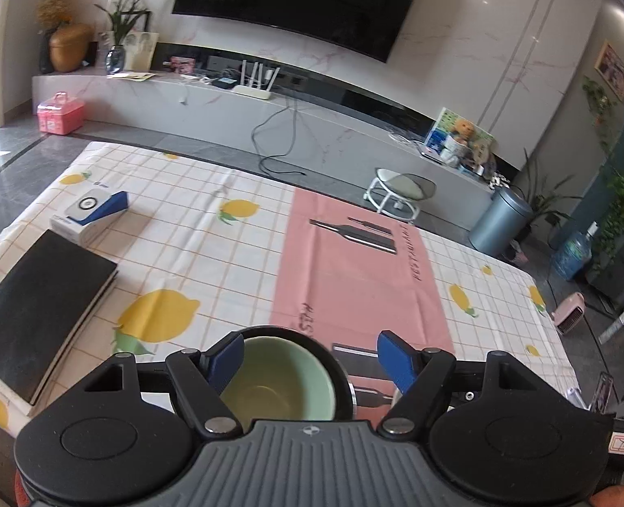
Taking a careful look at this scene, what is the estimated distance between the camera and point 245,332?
23.2cm

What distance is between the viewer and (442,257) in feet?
1.979

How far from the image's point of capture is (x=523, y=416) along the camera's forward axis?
0.052 m

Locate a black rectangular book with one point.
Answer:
[40,310]

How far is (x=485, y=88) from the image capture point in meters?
1.359

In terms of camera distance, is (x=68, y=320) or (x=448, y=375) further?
(x=68, y=320)

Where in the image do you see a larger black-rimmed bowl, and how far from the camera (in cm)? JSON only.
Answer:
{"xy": [341, 371], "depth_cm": 23.8}

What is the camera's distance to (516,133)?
1495mm

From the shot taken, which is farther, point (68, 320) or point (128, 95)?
point (128, 95)

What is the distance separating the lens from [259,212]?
1.671 ft

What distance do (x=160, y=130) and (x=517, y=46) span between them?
6.885ft

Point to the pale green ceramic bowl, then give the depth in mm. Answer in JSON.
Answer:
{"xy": [276, 384], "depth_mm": 244}

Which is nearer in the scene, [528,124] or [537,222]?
[528,124]

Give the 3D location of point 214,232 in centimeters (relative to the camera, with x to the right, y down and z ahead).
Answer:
(-14.6, -3.2, 44.0)

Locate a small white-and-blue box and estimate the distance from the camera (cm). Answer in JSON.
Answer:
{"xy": [92, 211], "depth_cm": 34.4}

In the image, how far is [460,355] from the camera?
41.5 cm

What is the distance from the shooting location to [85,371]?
0.230 meters

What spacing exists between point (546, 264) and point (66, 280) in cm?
272.4

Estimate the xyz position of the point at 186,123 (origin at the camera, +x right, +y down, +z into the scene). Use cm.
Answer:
(-65.8, -69.0, 140.4)

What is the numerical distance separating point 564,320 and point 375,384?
163.0cm

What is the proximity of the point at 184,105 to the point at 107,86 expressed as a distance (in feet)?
1.732
